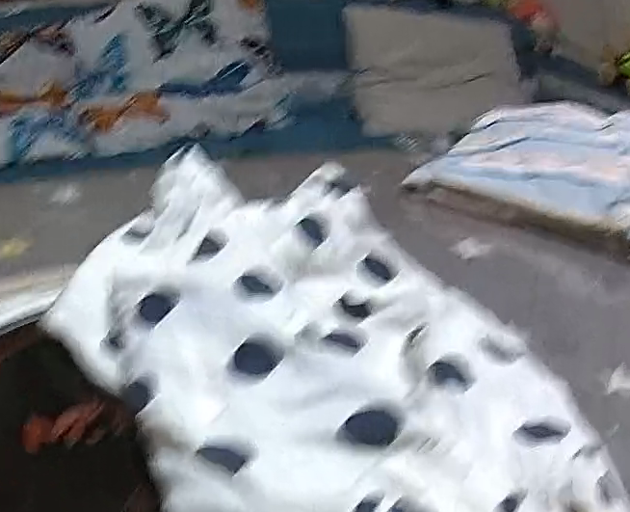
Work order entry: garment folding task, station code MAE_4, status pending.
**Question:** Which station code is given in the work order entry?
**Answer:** MAE_4

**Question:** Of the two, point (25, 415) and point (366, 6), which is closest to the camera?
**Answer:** Point (25, 415)

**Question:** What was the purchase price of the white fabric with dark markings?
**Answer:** The photo cannot show that.

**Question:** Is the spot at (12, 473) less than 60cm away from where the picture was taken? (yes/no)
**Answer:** Yes

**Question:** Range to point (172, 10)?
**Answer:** ~190cm

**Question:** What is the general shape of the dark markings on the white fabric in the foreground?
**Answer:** Round or oval dots

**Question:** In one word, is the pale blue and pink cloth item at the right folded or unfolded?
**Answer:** Folded

